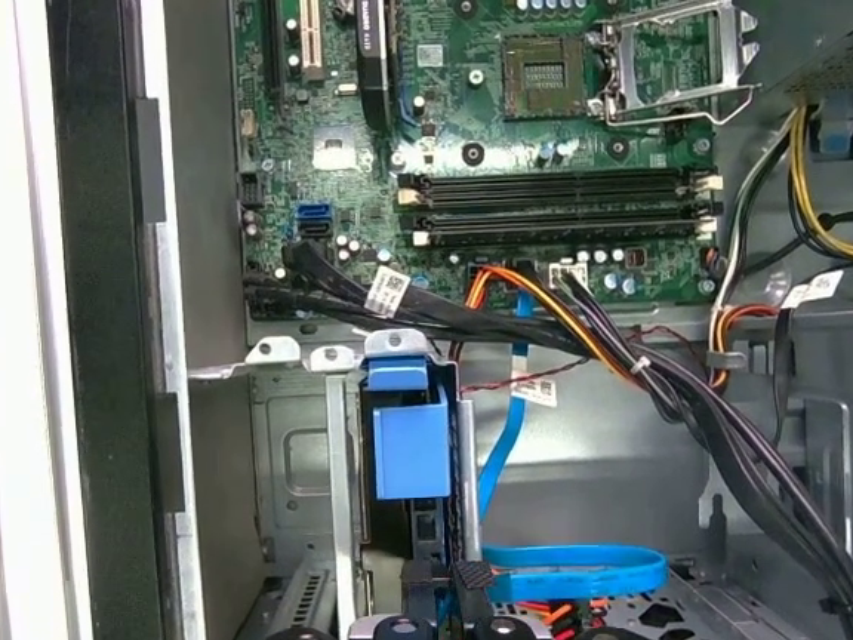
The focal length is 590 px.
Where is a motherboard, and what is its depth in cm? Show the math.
Position in the image: (433, 140)
Endpoints: (240, 153), (713, 153)
Span in the image = 713 - 240 = 473 px
Physical span ≈ 24.2 cm
Distance from the camera = focal length × physical span / span in the image = 590 × 24.2 / 473 = 30.2 cm
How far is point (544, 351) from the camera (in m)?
0.272
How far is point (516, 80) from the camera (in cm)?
29.8
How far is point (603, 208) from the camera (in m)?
0.299
